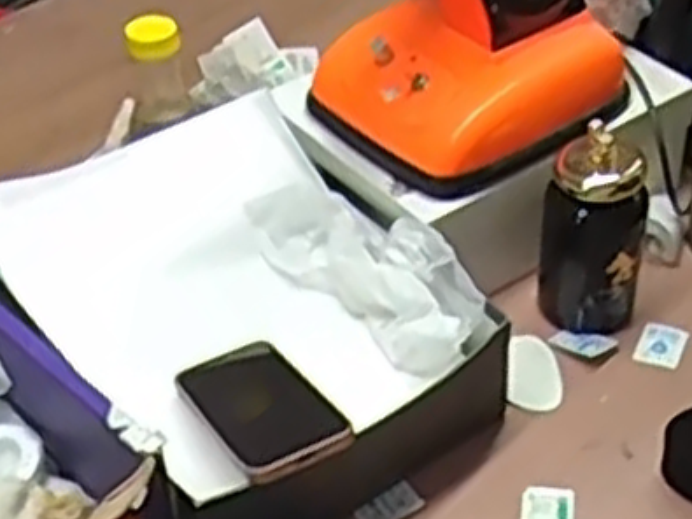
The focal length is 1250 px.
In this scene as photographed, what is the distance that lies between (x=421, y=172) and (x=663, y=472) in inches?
10.96

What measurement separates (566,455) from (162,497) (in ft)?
1.02

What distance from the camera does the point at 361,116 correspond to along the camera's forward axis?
963mm

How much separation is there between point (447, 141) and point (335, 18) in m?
0.46

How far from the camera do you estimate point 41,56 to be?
129.3 centimetres

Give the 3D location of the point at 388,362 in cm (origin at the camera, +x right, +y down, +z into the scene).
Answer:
(3.0, 7.2, 87.7)

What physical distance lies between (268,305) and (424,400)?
0.445 feet

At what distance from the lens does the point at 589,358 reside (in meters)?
0.94

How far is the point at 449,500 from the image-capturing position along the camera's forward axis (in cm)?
86.3

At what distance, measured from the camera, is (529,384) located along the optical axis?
0.93 m

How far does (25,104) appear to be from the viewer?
1259 mm

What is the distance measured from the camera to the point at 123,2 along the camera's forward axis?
1.35m

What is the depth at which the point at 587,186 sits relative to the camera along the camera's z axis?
89.0cm

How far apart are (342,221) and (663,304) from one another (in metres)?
0.27

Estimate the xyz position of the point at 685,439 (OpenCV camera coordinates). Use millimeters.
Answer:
(234, 124, 843)

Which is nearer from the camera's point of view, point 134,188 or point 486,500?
point 486,500

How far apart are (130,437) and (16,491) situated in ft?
0.36

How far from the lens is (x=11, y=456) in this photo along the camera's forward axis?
800mm

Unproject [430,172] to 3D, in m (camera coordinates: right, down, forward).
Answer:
(0.062, -0.064, 0.923)

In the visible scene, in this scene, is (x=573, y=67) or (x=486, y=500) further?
(x=573, y=67)
